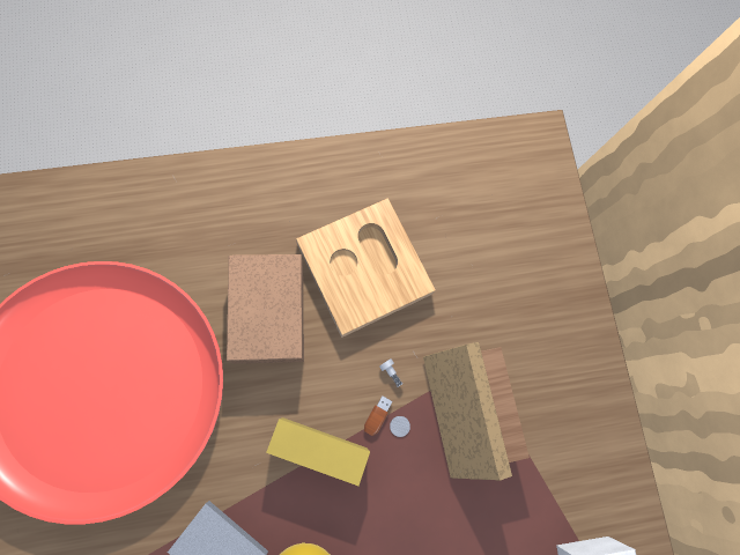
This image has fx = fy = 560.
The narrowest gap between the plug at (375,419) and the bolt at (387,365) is 1.5 cm.
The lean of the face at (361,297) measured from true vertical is 90 deg.
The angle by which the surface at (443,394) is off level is 66 deg.
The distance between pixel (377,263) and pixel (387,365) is 11.3 cm.
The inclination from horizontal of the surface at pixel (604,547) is 90 deg.
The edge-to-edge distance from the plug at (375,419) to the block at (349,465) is 1.3 cm.
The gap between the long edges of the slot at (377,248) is 3.0 cm.
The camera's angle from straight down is 13 deg.
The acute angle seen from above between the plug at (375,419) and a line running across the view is 61 deg.
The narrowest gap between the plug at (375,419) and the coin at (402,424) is 0.7 cm.
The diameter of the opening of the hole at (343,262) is 3.0 cm.
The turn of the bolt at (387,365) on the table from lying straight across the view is 57 deg.
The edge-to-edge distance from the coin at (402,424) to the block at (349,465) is 3.0 cm.
